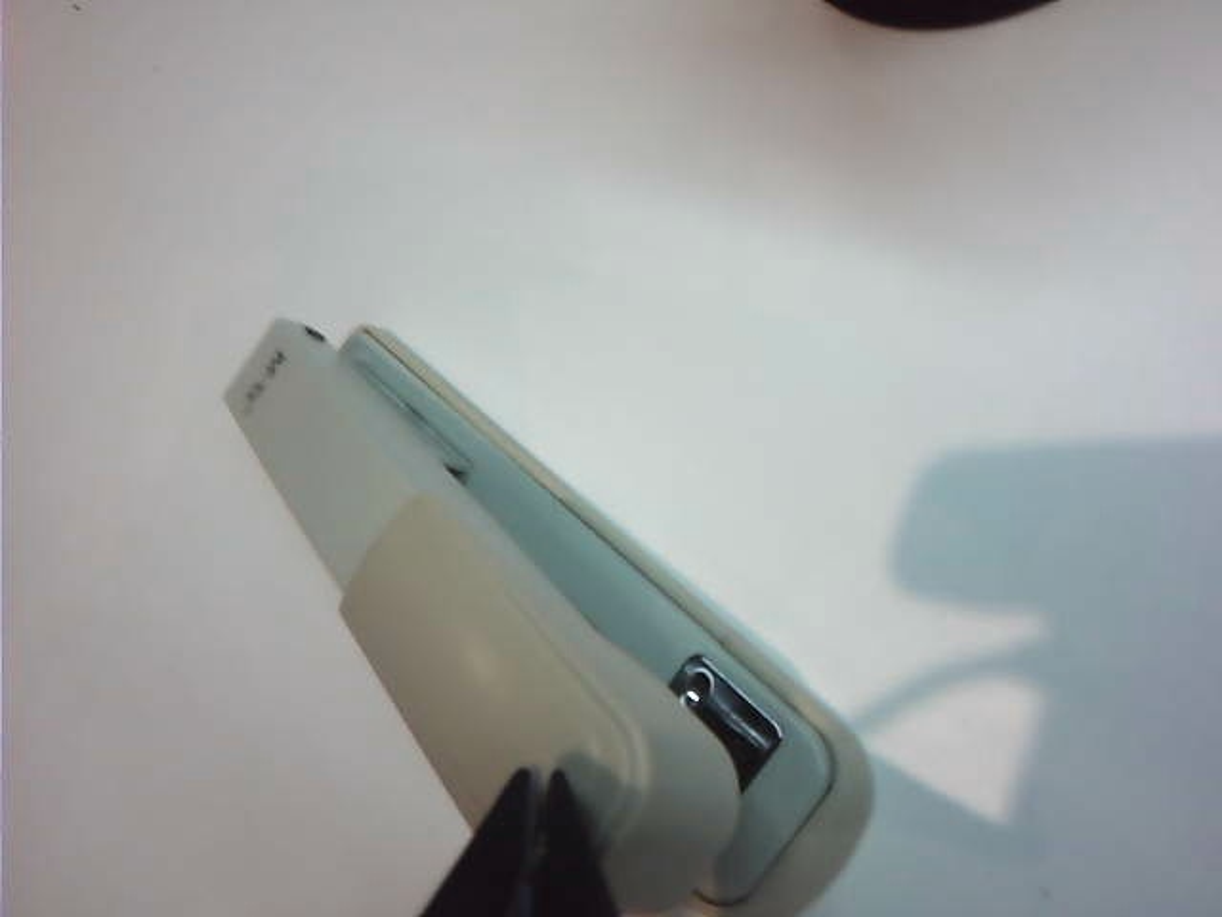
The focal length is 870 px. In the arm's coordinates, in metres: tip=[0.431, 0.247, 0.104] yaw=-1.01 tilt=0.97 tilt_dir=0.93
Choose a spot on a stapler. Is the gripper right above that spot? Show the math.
Stapler: pixel (527, 639)
Spot straight below the gripper: (597, 790)
Error right in the image ≈ -0.013 m
Error up in the image ≈ 0.019 m
Image right, in the arm's axes = (cos(yaw), sin(yaw)) = (cos(-1.01), sin(-1.01)) = (0.532, -0.847)
Image up, in the arm's axes = (-sin(yaw), cos(yaw)) = (0.847, 0.532)
Move = error right * image right + error up * image up = -0.013 * (0.532, -0.847) + 0.019 * (0.847, 0.532) = (0.009, 0.021) m
New position = tip + move = (0.431, 0.247) + (0.009, 0.021) = (0.440, 0.268) m
Distance to move = sqrt(0.009^2 + 0.021^2) = 0.023 m
Lined up (within 0.02 m)? 0.023 >= 0.02, so no
